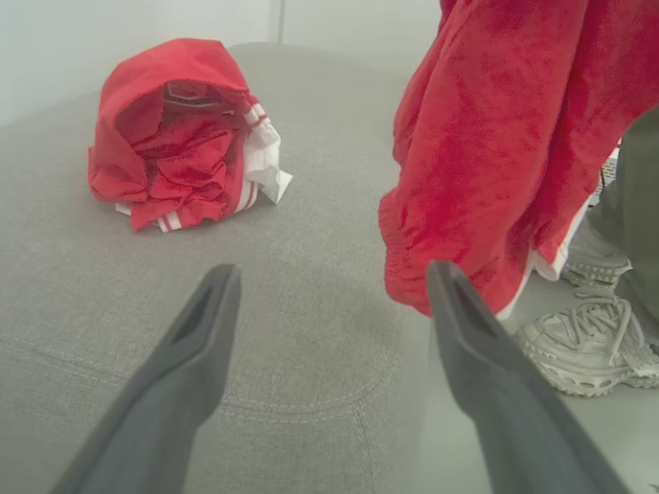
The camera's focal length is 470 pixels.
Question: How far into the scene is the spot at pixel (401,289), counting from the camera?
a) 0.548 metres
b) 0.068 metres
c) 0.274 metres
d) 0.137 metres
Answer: c

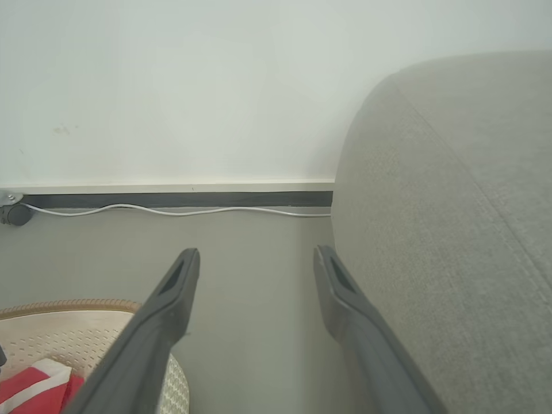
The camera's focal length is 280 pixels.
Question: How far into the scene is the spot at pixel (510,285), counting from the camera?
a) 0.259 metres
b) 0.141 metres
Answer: b

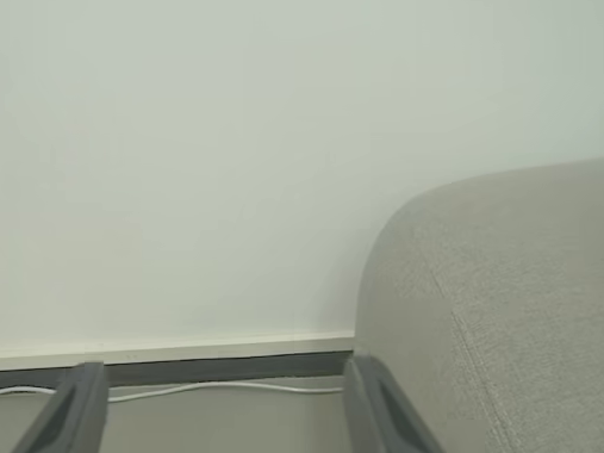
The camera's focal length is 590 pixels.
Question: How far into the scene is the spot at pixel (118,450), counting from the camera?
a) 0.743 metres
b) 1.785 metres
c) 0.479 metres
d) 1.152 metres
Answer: a

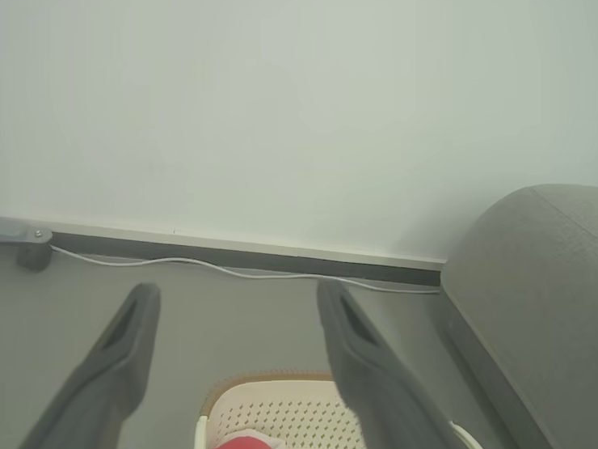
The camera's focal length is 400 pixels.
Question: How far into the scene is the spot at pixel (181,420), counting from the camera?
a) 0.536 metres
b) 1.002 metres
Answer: a

